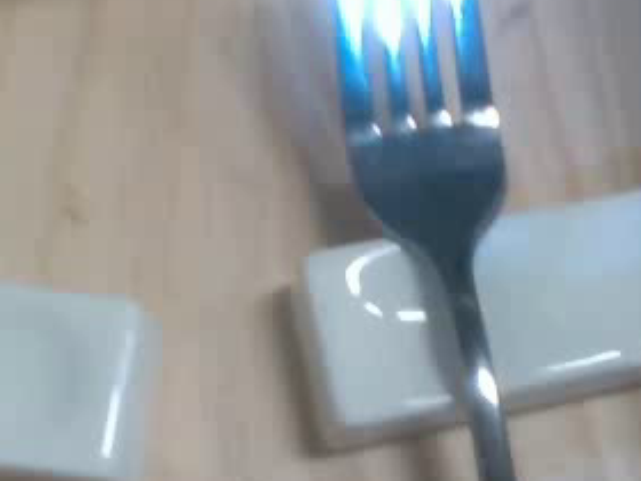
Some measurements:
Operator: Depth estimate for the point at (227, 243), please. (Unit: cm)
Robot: 26.0 centimeters
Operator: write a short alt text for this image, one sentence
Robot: A metal fork above a glossy white ceramic piece on a light wooden surface, with another white piece at the left.
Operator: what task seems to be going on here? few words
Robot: Handling or placing a fork
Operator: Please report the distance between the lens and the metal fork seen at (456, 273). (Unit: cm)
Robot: 24.1 centimeters
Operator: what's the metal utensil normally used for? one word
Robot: Eating
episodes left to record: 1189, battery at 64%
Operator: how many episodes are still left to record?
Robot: There are 1189 episodes left to record.
